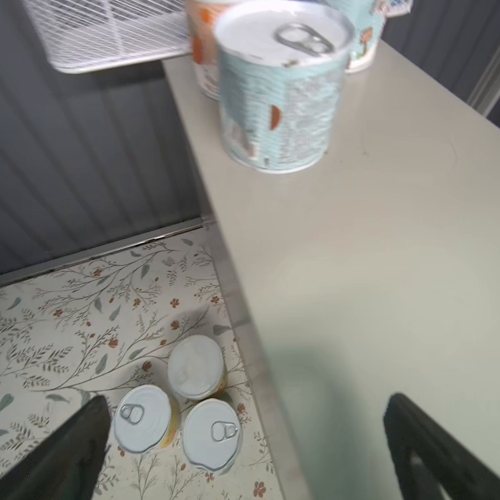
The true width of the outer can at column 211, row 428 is 7.6 centimeters.
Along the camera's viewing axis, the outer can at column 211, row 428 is 36.0 centimeters out.
